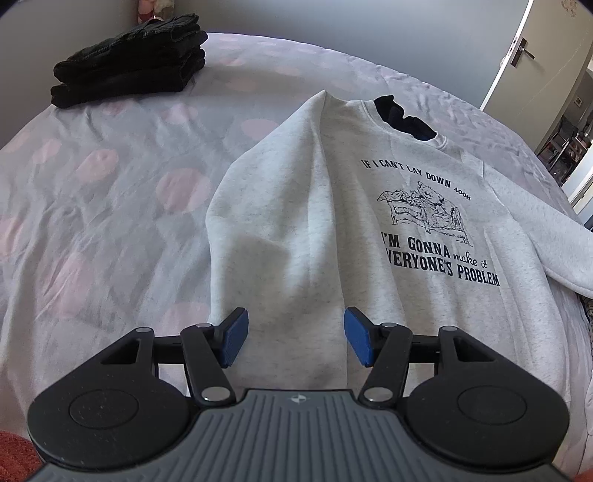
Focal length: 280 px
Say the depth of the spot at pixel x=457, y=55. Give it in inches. 52.3 in
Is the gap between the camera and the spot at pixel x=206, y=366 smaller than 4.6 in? Yes
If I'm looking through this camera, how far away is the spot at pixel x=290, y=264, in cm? 21.8 cm
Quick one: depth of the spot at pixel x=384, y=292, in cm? 23.5 cm
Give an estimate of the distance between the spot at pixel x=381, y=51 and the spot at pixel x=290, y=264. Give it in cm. 192.9 cm
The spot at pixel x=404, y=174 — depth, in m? 0.410 m
